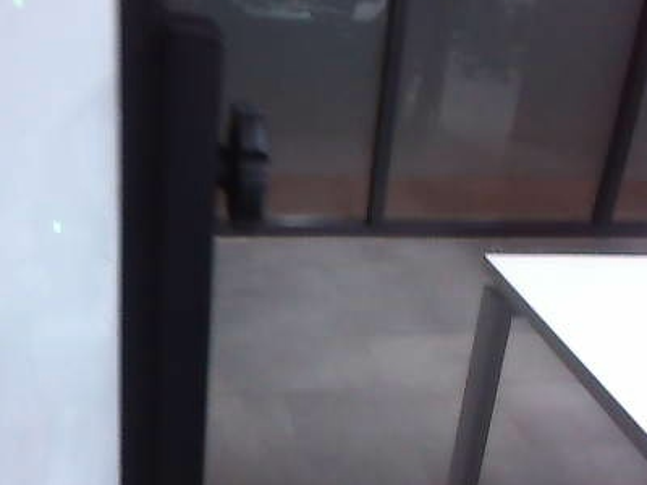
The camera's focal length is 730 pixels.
Operator: Camera-to-pixel (625, 138) range (meters)? Leave out the unit.
Robot: 3.28
Operator: Tell me how far into the scene the dark knob near (243, 157) sits, measured from the camera. Measure in meters. Leave out the unit.
Robot: 0.27
Operator: how far away is pixel (405, 385) from the camera in this shot
Measure in meters. Leave out the unit.
Robot: 2.15
Operator: Please report the distance between the lens and pixel (440, 227). Measure in meters. Leave out the unit.
Robot: 3.31
Operator: Measured from the camera, is pixel (453, 178) farther than pixel (0, 217)? (Y/N)
Robot: Y.
